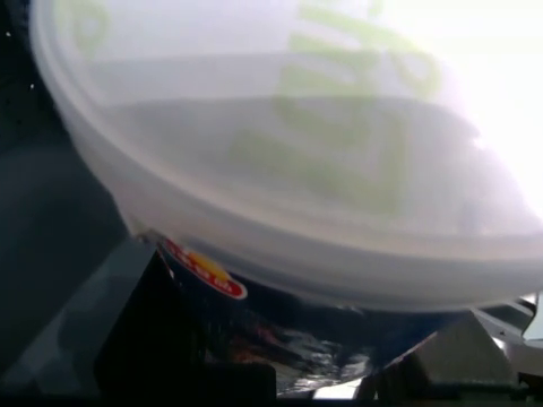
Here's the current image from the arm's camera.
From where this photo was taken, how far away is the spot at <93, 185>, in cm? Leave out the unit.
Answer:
33.2
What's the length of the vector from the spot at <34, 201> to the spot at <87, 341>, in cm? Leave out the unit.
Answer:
13.8
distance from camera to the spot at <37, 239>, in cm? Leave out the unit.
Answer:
29.3
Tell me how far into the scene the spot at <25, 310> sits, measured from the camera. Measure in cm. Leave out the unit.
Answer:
25.9
